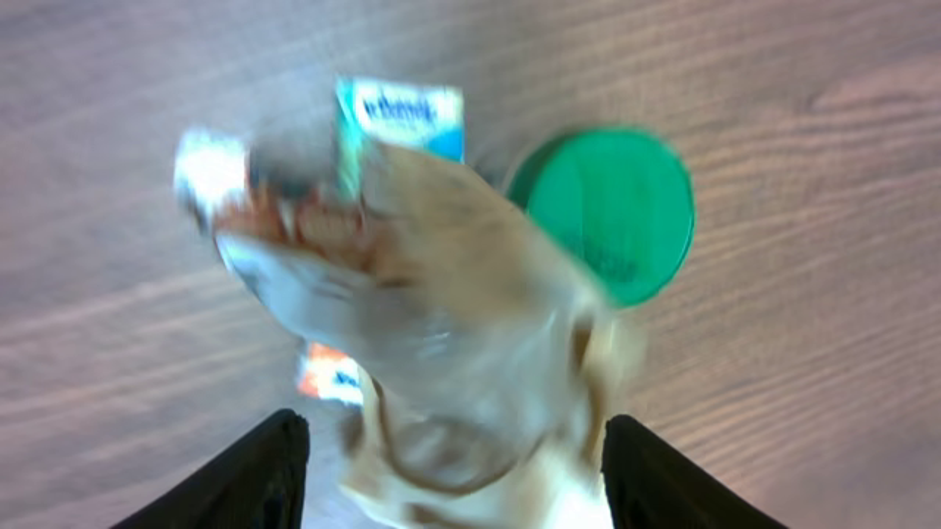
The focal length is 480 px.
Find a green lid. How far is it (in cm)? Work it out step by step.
Location: (599, 185)
Endpoints: (554, 139), (682, 261)
Apparent size = √((682 − 554)² + (261 − 139)²) = 177 px
Real size ≈ 6.4 cm
Distance = focal length × real size ÷ apparent size = 480 × 6.4 ÷ 177 = 17.4 cm
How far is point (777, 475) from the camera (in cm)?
32.3
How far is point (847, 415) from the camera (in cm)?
32.6
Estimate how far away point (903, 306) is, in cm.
31.7
